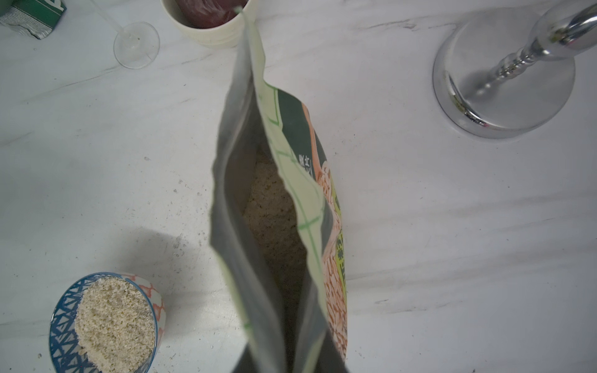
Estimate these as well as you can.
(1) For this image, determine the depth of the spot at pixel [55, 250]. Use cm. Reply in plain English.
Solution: The distance from the camera to the spot at pixel [55, 250] comes out to 27.8 centimetres.
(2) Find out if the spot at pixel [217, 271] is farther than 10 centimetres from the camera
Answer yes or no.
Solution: yes
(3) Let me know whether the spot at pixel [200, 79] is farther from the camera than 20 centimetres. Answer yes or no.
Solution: yes
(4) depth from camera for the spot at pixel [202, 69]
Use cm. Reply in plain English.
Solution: The depth of the spot at pixel [202, 69] is 29.3 centimetres.
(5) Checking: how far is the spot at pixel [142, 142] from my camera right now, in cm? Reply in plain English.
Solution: From the lens, the spot at pixel [142, 142] is about 28.7 centimetres away.
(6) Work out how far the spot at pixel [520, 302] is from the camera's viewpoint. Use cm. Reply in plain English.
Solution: The image puts the spot at pixel [520, 302] at a depth of 24.8 centimetres.
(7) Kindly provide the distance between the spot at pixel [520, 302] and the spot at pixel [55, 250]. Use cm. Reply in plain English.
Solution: The segment joining the spot at pixel [520, 302] and the spot at pixel [55, 250] has a length of 59.1 centimetres.
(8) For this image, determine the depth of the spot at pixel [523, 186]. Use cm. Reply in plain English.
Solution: Seen from the camera, the spot at pixel [523, 186] lies at a depth of 26.0 centimetres.
